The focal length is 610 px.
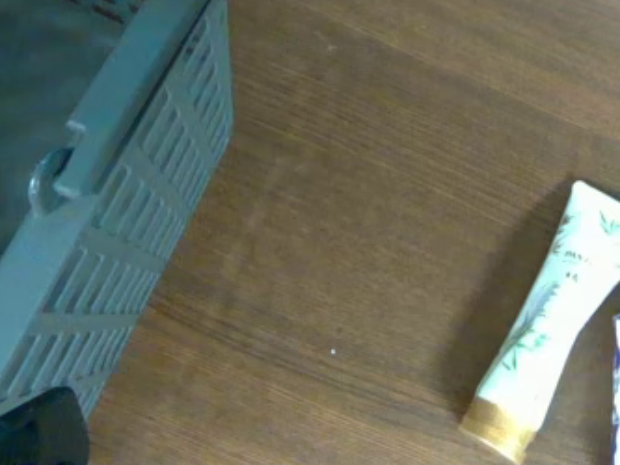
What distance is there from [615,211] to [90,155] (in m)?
0.386

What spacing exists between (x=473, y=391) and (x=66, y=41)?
16.27 inches

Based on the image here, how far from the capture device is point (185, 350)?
1.494 feet

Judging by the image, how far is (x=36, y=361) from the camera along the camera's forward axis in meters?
0.265

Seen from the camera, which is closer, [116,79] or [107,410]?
[116,79]

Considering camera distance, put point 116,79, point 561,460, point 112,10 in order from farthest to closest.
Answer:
point 112,10, point 561,460, point 116,79

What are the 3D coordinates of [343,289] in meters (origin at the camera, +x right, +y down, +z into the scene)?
(0.027, 0.042, 0.459)

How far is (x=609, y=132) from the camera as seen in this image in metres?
0.474

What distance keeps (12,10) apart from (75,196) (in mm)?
373

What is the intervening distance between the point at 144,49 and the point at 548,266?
1.110 ft

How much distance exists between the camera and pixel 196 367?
0.453 m

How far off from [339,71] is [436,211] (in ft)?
0.458

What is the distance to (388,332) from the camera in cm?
45.2

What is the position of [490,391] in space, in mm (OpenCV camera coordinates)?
(127, 112, 416)

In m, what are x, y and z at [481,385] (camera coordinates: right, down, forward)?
(0.124, 0.110, 0.427)

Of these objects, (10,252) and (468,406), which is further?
(468,406)

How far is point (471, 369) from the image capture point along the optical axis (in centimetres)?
44.4

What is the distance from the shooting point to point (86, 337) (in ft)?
1.078

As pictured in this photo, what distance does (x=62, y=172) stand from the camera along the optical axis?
20.2 cm

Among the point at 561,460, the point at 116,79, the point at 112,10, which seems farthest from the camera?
the point at 112,10

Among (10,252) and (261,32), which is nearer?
(10,252)

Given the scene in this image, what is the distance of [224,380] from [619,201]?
0.337 m

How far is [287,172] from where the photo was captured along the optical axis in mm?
478
